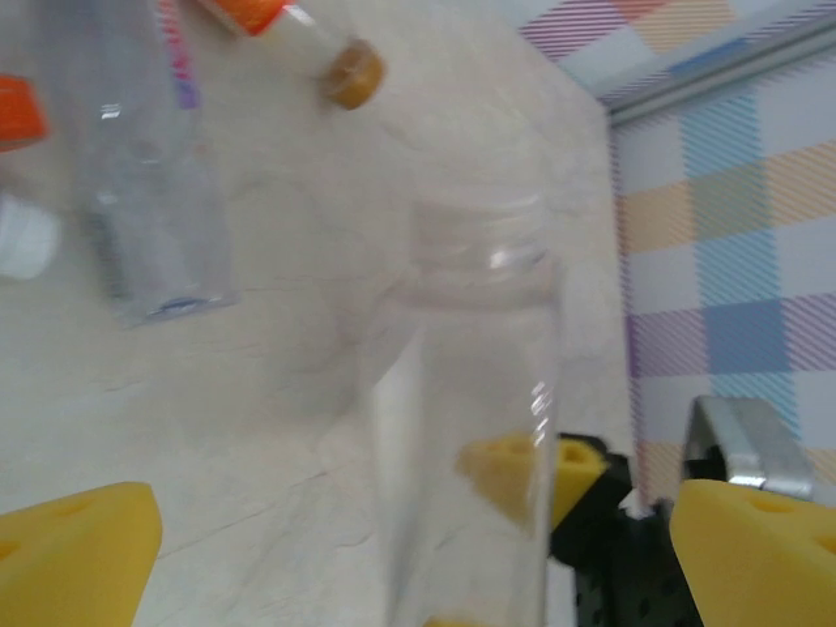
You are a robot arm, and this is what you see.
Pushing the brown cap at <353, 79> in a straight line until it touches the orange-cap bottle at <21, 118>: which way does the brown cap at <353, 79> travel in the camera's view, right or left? Left.
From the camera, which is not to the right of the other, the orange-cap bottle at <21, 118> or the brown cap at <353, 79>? The orange-cap bottle.
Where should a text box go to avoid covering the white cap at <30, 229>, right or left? Right.
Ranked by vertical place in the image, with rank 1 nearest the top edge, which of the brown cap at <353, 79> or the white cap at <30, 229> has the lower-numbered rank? The brown cap.
